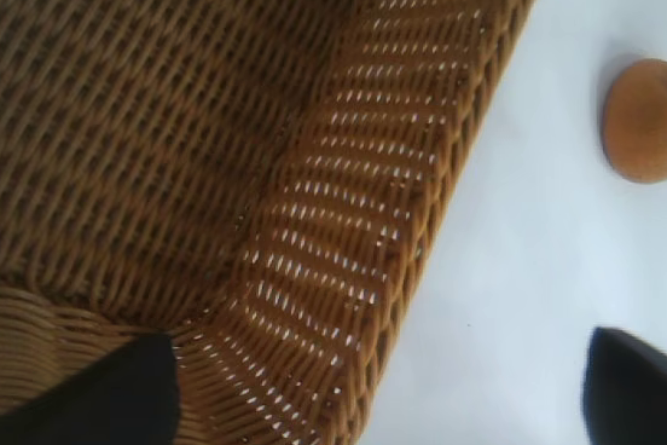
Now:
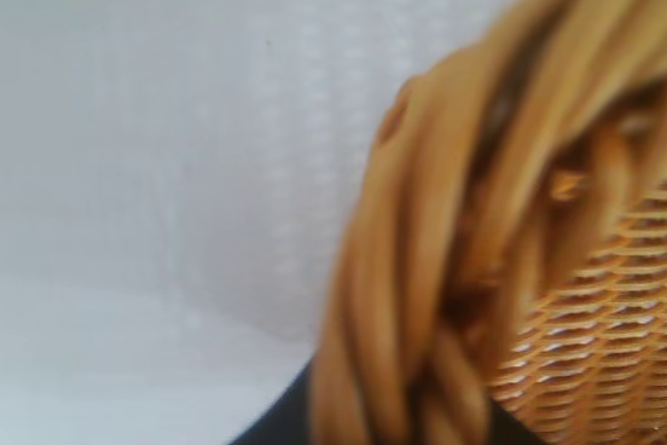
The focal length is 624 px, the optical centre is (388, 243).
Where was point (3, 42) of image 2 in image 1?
out of view
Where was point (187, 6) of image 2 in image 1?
out of view
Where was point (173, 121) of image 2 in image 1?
out of view
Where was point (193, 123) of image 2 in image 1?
out of view
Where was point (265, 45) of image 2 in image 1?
out of view
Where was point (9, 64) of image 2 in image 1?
out of view
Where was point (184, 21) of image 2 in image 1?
out of view
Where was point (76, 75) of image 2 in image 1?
out of view
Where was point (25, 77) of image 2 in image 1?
out of view
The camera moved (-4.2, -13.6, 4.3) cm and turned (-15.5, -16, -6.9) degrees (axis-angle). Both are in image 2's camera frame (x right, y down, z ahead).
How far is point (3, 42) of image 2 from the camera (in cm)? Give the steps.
Same point in image 1: out of view, so can't triangulate
Depth ≈ 11.6 cm
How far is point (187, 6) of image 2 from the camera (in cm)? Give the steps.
Same point in image 1: out of view, so can't triangulate
Depth ≈ 12.2 cm
